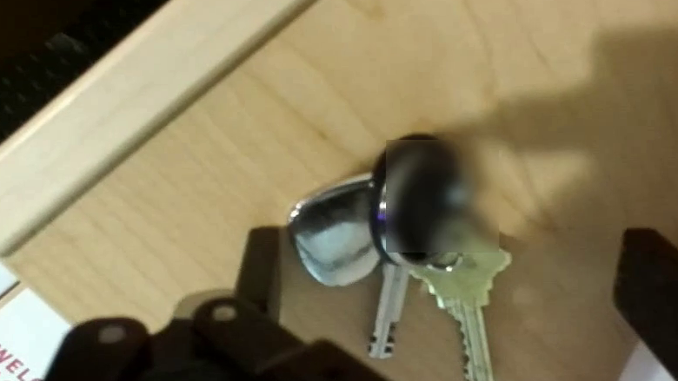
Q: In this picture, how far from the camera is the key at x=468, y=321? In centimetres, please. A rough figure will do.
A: I'd estimate 17 cm.
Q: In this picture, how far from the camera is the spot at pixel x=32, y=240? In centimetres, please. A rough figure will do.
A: I'd estimate 15 cm.
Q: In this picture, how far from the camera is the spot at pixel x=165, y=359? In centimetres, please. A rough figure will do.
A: I'd estimate 11 cm.
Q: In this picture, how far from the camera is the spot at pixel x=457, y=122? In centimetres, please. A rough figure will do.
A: I'd estimate 15 cm.
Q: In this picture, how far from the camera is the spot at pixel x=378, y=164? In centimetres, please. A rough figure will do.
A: I'd estimate 14 cm.
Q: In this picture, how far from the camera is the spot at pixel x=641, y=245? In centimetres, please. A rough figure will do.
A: I'd estimate 15 cm.
